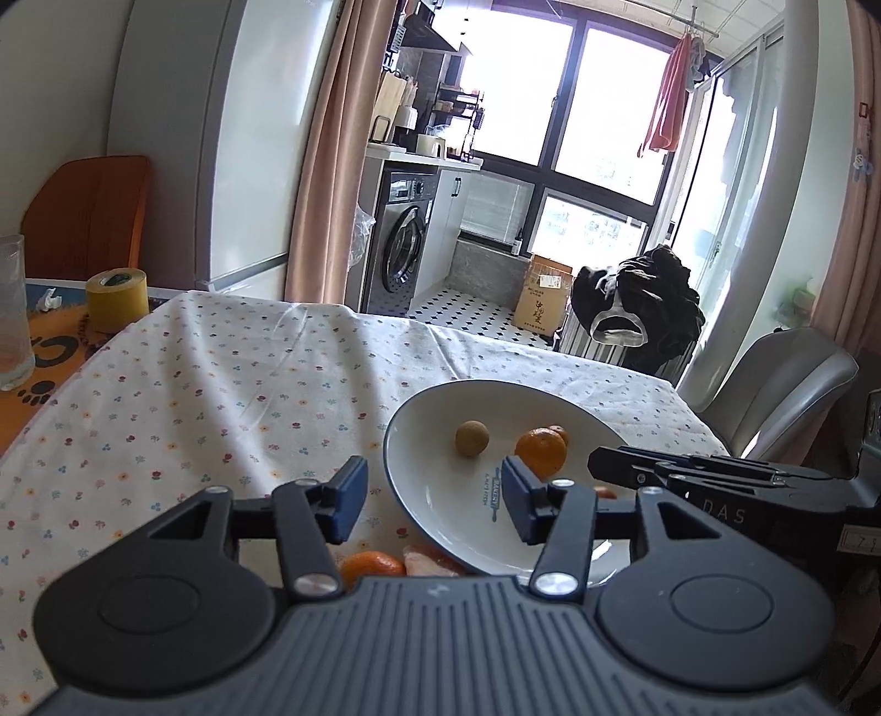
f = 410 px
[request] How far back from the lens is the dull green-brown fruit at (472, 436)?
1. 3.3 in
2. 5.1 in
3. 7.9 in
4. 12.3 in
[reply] 4
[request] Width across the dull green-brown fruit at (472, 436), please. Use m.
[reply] 0.026 m
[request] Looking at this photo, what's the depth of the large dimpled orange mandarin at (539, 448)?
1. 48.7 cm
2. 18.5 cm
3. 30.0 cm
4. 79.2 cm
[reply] 3
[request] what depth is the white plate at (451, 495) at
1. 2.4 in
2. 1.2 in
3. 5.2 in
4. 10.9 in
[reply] 4
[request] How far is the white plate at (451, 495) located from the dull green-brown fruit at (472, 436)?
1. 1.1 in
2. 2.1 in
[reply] 2
